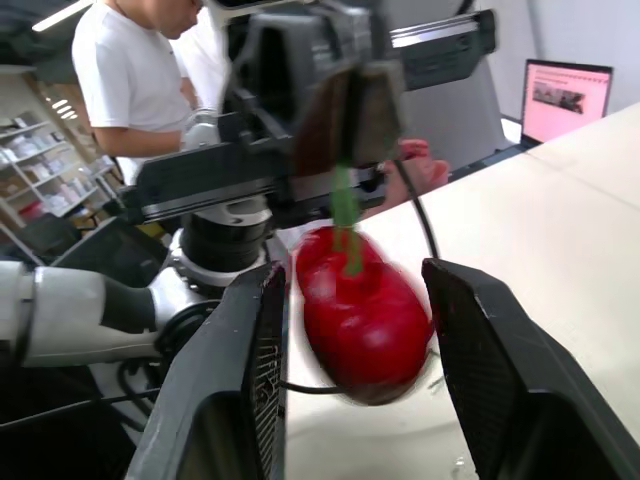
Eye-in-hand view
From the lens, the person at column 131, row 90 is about 93 centimetres away.
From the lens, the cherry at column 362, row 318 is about 8 centimetres away.
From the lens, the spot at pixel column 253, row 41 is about 9 centimetres away.
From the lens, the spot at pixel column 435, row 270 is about 8 centimetres away.
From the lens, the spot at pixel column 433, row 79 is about 12 centimetres away.
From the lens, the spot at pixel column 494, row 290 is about 7 centimetres away.
